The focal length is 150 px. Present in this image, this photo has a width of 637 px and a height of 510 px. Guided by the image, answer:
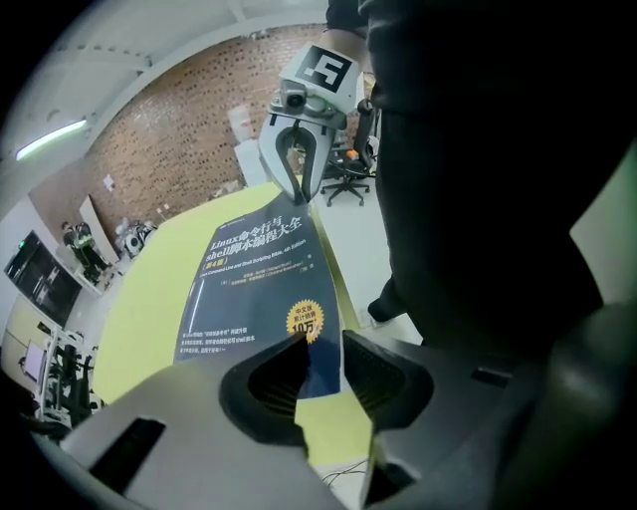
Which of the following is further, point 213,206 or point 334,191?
point 334,191

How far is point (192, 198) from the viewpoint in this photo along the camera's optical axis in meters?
2.17

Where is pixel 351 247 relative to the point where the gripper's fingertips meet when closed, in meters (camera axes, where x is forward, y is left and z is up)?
(1.278, -0.273, 0.141)

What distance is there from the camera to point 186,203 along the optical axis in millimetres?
2201

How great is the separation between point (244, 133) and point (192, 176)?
1.25 m

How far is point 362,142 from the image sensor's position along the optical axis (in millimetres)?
1305

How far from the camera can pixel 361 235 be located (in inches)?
57.65

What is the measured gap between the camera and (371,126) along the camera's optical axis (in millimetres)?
1138

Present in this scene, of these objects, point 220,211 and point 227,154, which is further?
point 227,154

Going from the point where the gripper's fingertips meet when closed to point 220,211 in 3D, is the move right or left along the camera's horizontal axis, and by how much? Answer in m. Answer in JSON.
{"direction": "left", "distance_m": 0.306}

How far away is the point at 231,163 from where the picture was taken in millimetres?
1977

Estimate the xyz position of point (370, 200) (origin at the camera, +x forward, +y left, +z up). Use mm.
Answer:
(1786, -617, 710)

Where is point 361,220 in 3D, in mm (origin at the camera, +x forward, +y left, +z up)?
(1587, -436, 396)

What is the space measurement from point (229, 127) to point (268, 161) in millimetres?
2627

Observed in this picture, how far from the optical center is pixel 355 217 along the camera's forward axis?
1625 millimetres

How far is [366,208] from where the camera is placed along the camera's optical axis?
5.582 ft

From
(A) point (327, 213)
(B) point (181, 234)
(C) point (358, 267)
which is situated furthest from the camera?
(A) point (327, 213)

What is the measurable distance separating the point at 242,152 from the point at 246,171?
27.4 centimetres

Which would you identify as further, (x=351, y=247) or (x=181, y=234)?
(x=351, y=247)

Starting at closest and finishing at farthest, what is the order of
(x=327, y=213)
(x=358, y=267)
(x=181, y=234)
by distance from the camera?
(x=181, y=234) → (x=358, y=267) → (x=327, y=213)

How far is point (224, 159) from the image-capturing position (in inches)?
74.87

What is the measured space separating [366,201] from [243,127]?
1.91 m

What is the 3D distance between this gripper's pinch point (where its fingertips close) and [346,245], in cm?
132.7

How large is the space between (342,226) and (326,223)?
18.0 cm

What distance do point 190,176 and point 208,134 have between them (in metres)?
0.79

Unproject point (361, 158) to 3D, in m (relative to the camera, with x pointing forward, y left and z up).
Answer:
(1.513, -0.456, 1.120)
